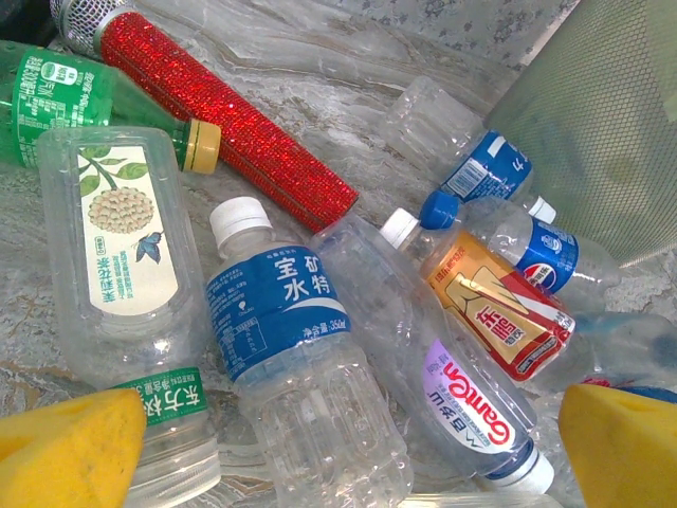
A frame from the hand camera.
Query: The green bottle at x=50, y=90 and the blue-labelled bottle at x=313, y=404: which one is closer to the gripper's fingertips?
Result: the blue-labelled bottle
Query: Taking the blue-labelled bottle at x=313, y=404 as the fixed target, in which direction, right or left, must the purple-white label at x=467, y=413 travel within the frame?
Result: left
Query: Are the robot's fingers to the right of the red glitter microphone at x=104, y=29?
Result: yep
